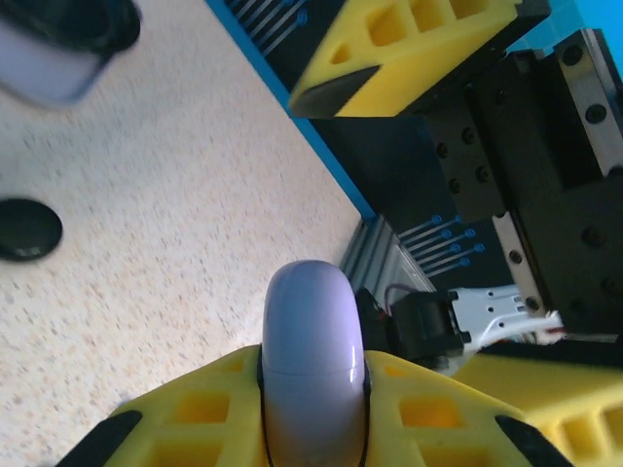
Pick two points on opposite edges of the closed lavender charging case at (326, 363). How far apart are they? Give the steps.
Real size ≈ 2.0 cm
Edge pixels: (262, 365), (365, 362)
Apparent size = √((365 − 262)² + (365 − 362)²) = 103 px
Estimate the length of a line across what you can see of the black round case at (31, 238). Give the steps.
Real size ≈ 4.3 cm
Edge pixels: (31, 200), (31, 260)
Apparent size = 260 − 200 = 60 px
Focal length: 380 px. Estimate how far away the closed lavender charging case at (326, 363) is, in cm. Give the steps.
Depth = focal length × real size ÷ apparent size = 380 × 2.0 ÷ 103 = 7.4 cm
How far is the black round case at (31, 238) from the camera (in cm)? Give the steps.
Depth = focal length × real size ÷ apparent size = 380 × 4.3 ÷ 60 = 27.2 cm
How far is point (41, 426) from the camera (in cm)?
23.8
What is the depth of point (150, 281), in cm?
33.2
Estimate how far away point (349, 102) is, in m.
0.115
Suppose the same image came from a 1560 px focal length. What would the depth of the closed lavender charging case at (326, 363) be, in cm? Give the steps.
Depth = focal length × real size ÷ apparent size = 1560 × 2.0 ÷ 103 = 30.3 cm
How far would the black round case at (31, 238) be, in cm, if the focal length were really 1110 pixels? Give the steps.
Depth = focal length × real size ÷ apparent size = 1110 × 4.3 ÷ 60 = 79.5 cm
